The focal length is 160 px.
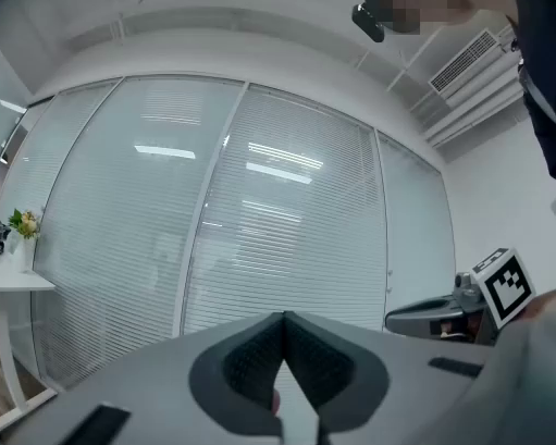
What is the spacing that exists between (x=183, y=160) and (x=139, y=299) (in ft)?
1.879

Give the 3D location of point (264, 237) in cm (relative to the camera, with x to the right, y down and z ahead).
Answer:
(-5.1, 5.9, 63.2)

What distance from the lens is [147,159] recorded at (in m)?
0.568

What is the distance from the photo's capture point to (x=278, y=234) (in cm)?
64.6

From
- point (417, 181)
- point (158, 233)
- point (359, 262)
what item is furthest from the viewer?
point (417, 181)

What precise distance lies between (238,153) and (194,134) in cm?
22.3

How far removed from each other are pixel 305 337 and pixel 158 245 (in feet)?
2.110

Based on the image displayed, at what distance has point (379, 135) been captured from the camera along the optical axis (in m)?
0.963

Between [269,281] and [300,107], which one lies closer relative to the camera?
[269,281]

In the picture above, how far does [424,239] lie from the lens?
0.844 metres

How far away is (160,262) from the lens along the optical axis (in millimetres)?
520

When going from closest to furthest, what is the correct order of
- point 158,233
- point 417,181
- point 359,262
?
1. point 158,233
2. point 359,262
3. point 417,181

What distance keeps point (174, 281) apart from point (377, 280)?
0.888 m

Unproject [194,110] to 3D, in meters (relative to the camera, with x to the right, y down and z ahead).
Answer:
(-0.398, -0.543, 0.664)

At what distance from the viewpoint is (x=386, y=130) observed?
0.985 m

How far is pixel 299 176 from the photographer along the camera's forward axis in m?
0.727

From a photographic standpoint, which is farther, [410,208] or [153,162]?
[410,208]

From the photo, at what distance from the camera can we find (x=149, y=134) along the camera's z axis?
0.584 m

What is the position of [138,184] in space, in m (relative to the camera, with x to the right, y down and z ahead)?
(-0.558, -0.163, 0.543)

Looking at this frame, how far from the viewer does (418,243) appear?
2.699 ft

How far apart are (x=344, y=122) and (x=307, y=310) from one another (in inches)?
41.93

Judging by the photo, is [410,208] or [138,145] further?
[410,208]

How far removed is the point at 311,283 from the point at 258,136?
27.47 inches
